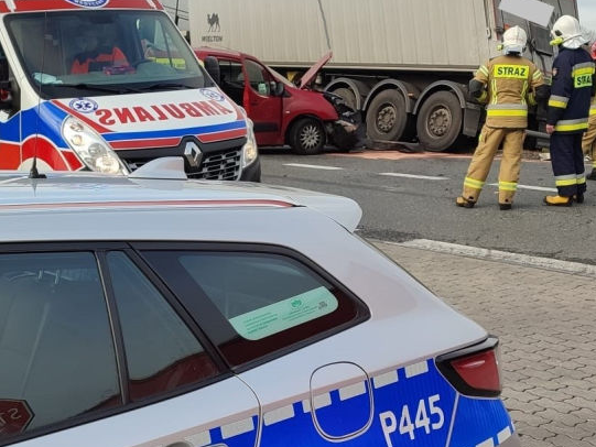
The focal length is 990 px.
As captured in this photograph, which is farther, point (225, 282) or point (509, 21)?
point (509, 21)

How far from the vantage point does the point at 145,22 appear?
9214 millimetres

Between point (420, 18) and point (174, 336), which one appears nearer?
point (174, 336)

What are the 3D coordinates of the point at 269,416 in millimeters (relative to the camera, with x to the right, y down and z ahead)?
(-66, 444, 2262)

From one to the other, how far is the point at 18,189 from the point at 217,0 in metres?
20.3

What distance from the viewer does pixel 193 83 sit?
29.9 feet

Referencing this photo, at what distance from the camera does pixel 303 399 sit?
2340 mm

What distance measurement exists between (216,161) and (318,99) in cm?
883

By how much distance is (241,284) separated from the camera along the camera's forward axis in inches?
97.7

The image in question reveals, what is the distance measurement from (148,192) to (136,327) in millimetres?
562

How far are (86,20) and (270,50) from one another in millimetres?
12677

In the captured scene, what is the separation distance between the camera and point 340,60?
19770 millimetres

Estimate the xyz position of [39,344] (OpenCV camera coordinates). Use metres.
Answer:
(-0.57, 0.27, 2.16)

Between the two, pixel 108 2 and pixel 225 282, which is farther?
pixel 108 2

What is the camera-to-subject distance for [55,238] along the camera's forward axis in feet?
7.22

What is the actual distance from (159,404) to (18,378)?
1.02 ft

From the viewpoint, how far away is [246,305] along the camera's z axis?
2.46 meters

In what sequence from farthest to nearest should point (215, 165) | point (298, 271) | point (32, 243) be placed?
point (215, 165) → point (298, 271) → point (32, 243)

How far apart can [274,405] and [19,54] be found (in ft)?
22.4

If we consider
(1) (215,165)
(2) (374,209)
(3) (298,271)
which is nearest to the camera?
(3) (298,271)

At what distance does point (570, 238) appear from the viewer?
379 inches

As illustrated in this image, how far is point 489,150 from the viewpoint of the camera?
36.1ft

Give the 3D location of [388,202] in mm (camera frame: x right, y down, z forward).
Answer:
(1068, -253, 11930)
